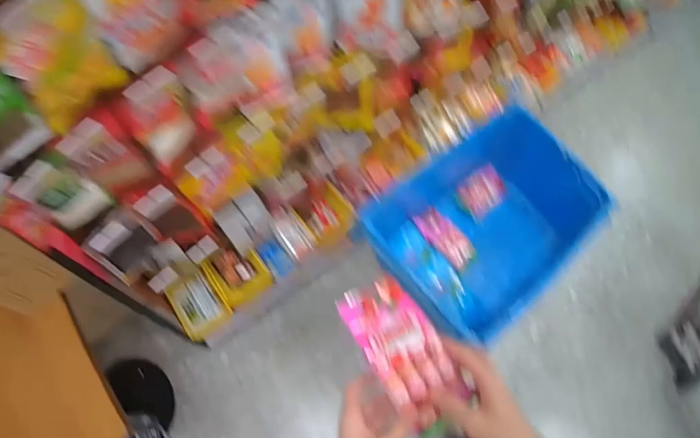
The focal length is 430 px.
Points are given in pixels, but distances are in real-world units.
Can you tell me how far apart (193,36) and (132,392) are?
1273mm

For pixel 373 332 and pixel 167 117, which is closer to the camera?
pixel 373 332

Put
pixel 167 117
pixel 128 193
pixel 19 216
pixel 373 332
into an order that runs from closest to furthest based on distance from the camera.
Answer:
pixel 373 332, pixel 19 216, pixel 167 117, pixel 128 193

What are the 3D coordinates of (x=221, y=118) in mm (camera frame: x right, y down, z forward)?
(-278, -228, 894)

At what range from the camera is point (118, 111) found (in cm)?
66.3

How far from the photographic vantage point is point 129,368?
1.361 m

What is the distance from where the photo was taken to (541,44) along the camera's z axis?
1.571m

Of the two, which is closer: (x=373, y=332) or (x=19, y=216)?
(x=373, y=332)

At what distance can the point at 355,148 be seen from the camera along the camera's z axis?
4.185 feet

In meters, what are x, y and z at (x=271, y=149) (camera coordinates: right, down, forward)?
(-0.204, -0.184, 1.096)

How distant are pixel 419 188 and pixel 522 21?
2.825ft

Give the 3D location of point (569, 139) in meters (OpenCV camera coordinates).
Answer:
(1.006, -0.394, 1.751)

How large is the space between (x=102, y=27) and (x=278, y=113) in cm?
54.5

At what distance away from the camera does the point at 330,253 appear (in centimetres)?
149.9

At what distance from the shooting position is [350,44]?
99.2cm

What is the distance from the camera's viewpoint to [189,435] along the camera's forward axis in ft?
4.413

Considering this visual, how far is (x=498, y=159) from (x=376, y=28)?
534 millimetres

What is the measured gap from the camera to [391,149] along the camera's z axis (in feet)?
5.028

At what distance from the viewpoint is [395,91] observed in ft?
4.213

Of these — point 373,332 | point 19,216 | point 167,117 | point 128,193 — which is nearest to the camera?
point 373,332

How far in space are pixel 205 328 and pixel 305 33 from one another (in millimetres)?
979

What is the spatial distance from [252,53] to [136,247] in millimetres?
559
